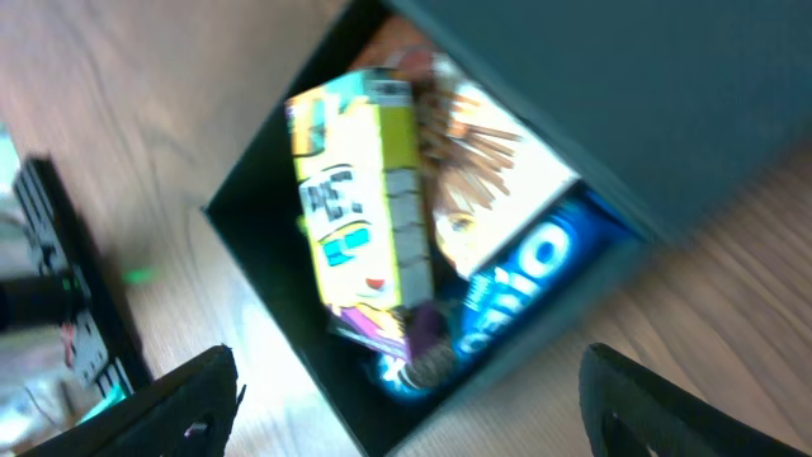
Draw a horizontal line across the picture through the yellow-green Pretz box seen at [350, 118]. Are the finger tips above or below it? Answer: Below.
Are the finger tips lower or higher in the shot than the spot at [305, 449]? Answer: Higher.
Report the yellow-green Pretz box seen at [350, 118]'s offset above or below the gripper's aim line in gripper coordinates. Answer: Up by 3.5 cm.
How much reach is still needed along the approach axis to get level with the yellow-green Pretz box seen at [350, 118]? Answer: 13.8 cm.
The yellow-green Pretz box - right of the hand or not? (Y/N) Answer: N.
